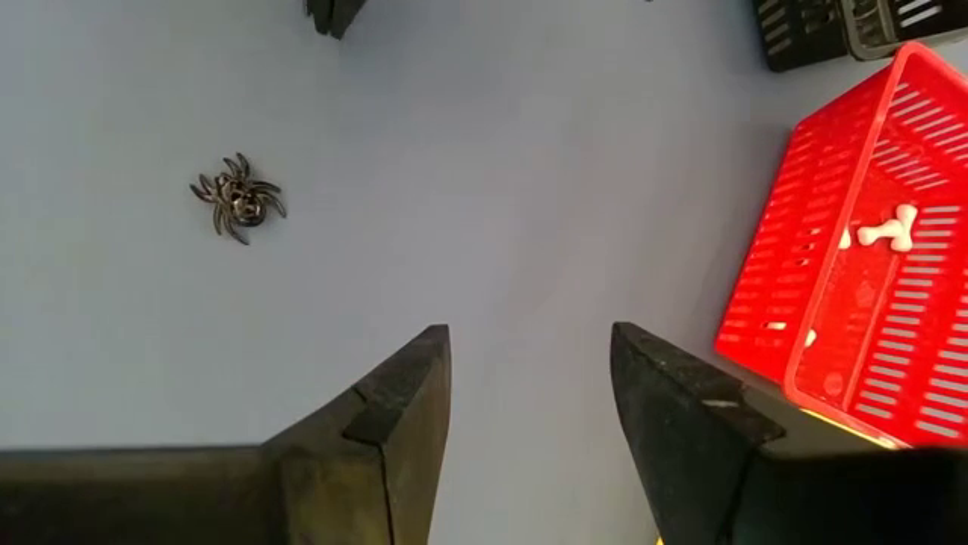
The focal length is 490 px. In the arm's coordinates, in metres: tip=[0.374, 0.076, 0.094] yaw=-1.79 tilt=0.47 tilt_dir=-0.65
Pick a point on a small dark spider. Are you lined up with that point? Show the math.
Small dark spider: pixel (239, 196)
Where the gripper would land: (459, 331)
Error right in the picture ≈ -0.085 m
Error up in the picture ≈ 0.053 m
Picture right, in the arm's axes = (cos(yaw), sin(yaw)) = (cos(-1.79), sin(-1.79)) = (-0.217, -0.976)
Picture up, in the arm's axes = (-sin(yaw), cos(yaw)) = (0.976, -0.217)
Move = error right × picture right + error up × picture up = -0.085 × (-0.217, -0.976) + 0.053 × (0.976, -0.217) = (0.070, 0.071) m
Target = tip + move = (0.374, 0.076) + (0.070, 0.071) = (0.444, 0.147) m
Length of the move = √(0.070² + 0.071²) = 0.100 m
Lined up (within 0.02 m)? 0.100 ≥ 0.02, so no
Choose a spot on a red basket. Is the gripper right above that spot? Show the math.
Red basket: pixel (912, 161)
Where the gripper would land: (459, 331)
Error right in the picture ≈ 0.226 m
Error up in the picture ≈ 0.083 m
Picture right, in the arm's axes = (cos(yaw), sin(yaw)) = (cos(-1.79), sin(-1.79)) = (-0.217, -0.976)
Picture up, in the arm's axes = (-sin(yaw), cos(yaw)) = (0.976, -0.217)
Move = error right × picture right + error up × picture up = 0.226 × (-0.217, -0.976) + 0.083 × (0.976, -0.217) = (0.032, -0.239) m
Target = tip + move = (0.374, 0.076) + (0.032, -0.239) = (0.406, -0.163) m
Length of the move = √(0.032² + (-0.239)²) = 0.241 m
Lined up (within 0.02 m)? 0.241 ≥ 0.02, so no
